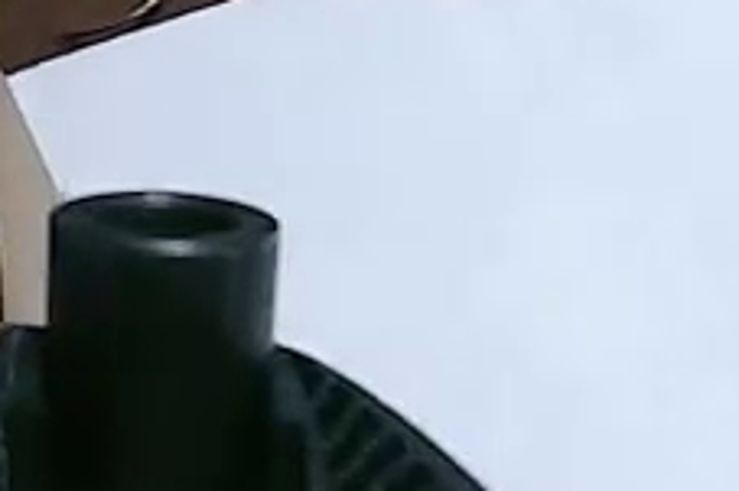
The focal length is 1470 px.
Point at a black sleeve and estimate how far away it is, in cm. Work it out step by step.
Location: (157, 424)
Opposite edges: (47, 422), (274, 440)
Size in the image = sqrt((274 - 47)**2 + (440 - 422)**2) = 228 px
Real size ~ 2.0 cm
Distance from the camera = focal length * real size / size in the image = 1470 * 2.0 / 228 = 12.9 cm
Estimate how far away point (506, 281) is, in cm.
31.1
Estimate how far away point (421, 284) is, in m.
0.32
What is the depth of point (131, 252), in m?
0.13
